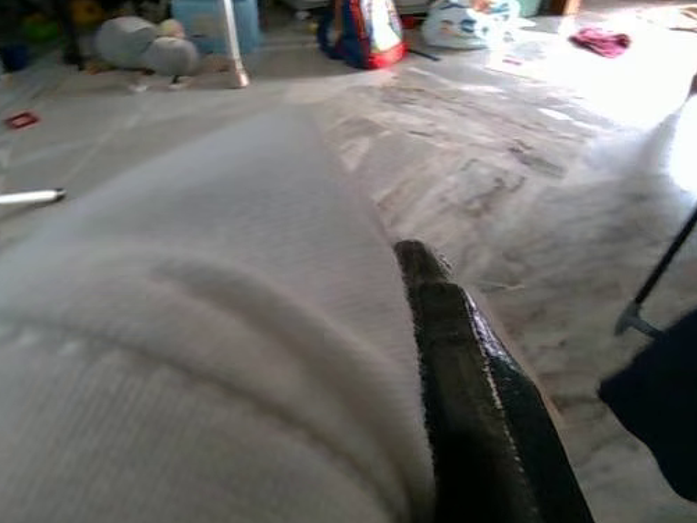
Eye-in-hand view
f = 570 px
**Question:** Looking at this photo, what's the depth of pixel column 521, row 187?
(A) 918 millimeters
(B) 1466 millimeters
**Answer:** (B)

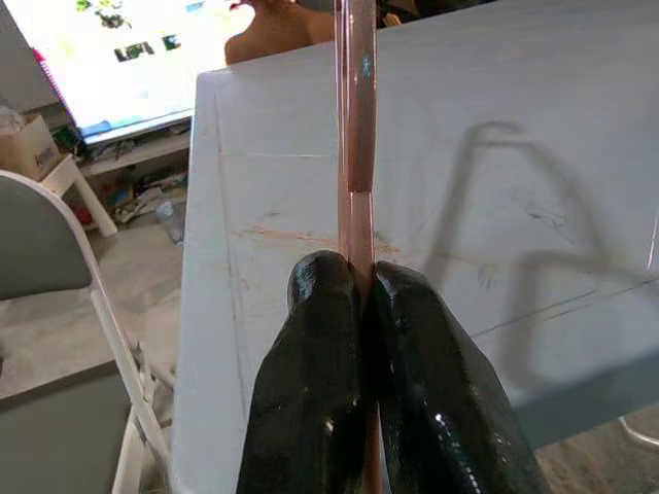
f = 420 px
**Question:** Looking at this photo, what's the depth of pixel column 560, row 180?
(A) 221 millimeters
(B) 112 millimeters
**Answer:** (A)

